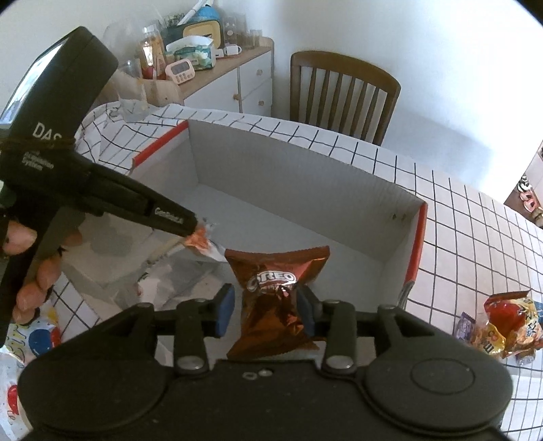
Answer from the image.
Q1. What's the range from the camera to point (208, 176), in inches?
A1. The camera is 12.6 inches from point (208, 176).

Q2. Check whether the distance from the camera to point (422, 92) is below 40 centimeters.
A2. Nope.

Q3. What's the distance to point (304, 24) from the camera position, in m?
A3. Somewhere near 0.710 meters.

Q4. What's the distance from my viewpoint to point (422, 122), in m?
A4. Point (422, 122) sits about 0.820 meters away.

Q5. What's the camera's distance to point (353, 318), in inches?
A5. Its depth is about 3.1 inches.

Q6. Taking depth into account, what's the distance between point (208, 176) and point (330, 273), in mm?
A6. Straight line: 194 millimeters.

